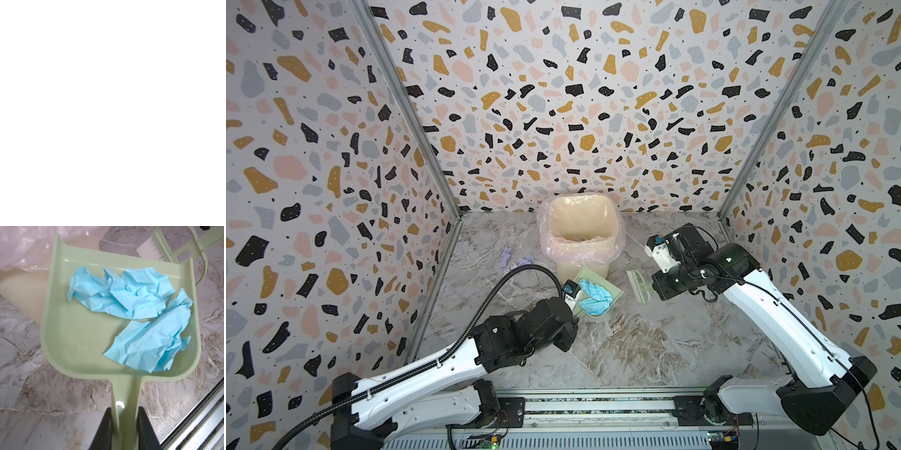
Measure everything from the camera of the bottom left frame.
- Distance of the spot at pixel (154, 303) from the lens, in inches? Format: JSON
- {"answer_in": 4.5}
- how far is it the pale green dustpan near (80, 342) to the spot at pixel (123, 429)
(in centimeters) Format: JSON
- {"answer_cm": 7.0}
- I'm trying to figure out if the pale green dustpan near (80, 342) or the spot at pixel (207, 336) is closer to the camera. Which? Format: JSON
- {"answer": "pale green dustpan near (80, 342)"}
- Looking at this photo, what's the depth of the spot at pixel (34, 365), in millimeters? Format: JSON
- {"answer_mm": 310}
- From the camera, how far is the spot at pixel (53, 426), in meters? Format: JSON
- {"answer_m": 0.263}
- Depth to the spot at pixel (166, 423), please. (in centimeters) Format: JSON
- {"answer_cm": 25.7}
